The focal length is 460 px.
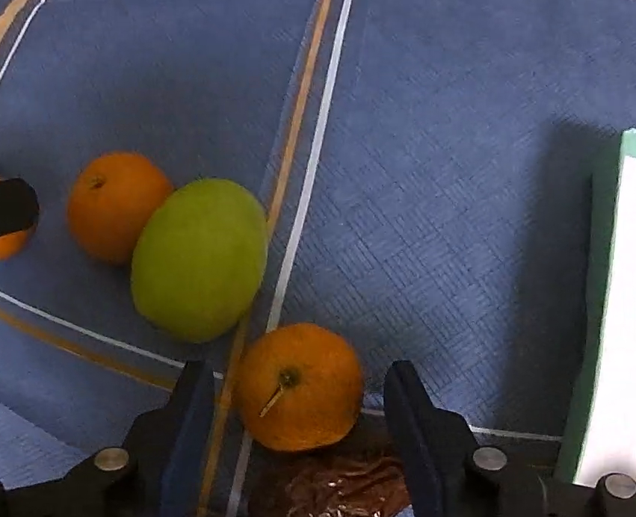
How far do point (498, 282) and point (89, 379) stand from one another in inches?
5.55

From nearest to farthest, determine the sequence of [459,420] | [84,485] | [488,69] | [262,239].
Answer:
[84,485] < [459,420] < [262,239] < [488,69]

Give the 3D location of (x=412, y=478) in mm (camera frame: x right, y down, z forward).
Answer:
(20, 46, 87)

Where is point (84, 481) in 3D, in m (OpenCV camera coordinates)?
(-0.040, 0.039, 0.066)

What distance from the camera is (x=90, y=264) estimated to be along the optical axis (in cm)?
15.6

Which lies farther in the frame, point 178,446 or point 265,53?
point 265,53

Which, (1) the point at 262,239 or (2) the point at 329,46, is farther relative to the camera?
(2) the point at 329,46

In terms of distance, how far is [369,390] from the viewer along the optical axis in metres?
0.13

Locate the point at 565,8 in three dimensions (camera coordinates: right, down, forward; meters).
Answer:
(0.119, -0.118, 0.171)

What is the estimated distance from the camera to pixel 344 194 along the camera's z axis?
0.15m

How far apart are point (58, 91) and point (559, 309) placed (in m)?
0.23

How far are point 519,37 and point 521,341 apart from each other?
0.13 m

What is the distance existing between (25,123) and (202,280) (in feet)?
0.50

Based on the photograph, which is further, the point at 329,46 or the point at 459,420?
the point at 329,46

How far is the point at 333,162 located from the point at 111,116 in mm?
101

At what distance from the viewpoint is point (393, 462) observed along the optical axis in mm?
108

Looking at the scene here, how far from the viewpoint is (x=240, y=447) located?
0.428ft

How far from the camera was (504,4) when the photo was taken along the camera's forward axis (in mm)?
175

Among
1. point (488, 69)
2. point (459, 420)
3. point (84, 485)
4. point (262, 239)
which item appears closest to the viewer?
point (84, 485)

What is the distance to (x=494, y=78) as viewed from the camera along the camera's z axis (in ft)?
0.53

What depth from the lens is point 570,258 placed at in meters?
0.14

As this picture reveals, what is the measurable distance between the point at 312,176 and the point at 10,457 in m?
0.16

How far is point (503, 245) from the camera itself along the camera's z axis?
0.14 meters
